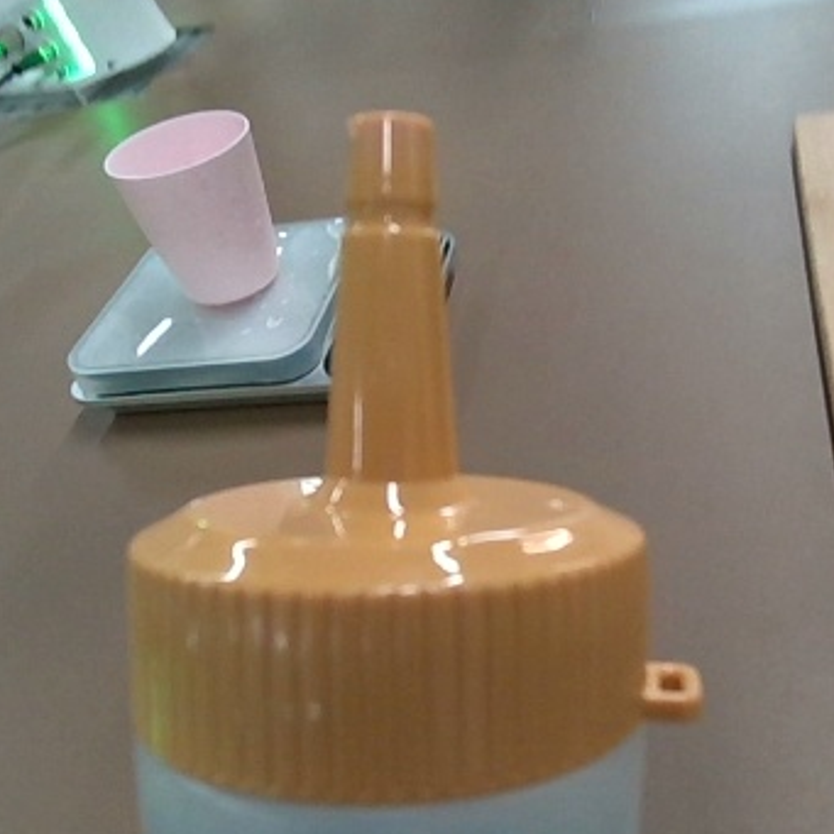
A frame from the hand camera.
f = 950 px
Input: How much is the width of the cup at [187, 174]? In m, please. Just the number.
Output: 0.066
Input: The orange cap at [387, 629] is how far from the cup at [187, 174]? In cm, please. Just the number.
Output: 44.5
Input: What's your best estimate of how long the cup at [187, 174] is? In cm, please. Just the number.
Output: 10.0
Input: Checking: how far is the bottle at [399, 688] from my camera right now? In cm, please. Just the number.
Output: 7.1
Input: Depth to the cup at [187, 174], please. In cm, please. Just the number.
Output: 46.0
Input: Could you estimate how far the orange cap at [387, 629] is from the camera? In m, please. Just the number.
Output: 0.071
